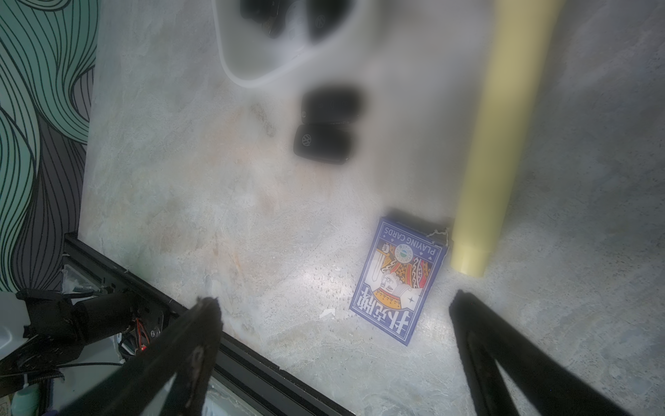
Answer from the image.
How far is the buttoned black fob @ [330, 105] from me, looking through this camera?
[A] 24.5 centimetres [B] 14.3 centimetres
[A] 24.5 centimetres
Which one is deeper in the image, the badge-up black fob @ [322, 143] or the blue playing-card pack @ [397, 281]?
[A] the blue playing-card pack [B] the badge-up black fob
[B] the badge-up black fob
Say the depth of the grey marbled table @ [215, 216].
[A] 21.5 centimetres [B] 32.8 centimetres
[B] 32.8 centimetres
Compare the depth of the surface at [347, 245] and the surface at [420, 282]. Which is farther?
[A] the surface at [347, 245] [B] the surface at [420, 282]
[A] the surface at [347, 245]
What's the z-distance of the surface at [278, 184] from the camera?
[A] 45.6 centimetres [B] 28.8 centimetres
[B] 28.8 centimetres
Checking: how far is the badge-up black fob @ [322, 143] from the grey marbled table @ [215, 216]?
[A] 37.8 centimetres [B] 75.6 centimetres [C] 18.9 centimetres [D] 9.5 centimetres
[C] 18.9 centimetres
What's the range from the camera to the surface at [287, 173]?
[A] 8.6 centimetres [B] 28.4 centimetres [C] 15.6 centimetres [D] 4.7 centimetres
[B] 28.4 centimetres
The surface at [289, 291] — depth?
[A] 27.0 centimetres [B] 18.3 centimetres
[A] 27.0 centimetres
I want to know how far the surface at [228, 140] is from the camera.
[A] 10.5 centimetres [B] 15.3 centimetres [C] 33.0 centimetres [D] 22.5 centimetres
[C] 33.0 centimetres
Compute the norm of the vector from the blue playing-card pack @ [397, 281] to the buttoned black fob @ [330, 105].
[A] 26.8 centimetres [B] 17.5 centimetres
[B] 17.5 centimetres
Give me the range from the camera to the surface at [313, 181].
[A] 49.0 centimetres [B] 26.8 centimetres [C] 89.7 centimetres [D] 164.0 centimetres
[B] 26.8 centimetres
